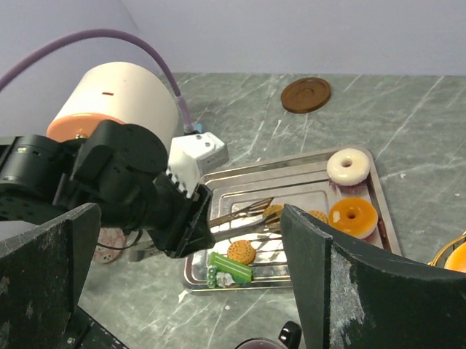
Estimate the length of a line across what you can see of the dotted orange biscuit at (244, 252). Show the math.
True size ~ 4.7 cm
Opposite edges: (229, 246), (254, 256)
Apparent size = sqrt((254 - 229)**2 + (256 - 246)**2) = 27 px
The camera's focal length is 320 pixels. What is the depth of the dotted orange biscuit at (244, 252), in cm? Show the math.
Distance from the camera = focal length * true size / apparent size = 320 * 4.7 / 27 = 55.7 cm
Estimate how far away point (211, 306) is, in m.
0.515
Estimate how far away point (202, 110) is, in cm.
85.6
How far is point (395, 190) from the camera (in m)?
0.511
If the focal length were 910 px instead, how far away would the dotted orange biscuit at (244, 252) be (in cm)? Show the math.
Distance from the camera = focal length * true size / apparent size = 910 * 4.7 / 27 = 158.4 cm
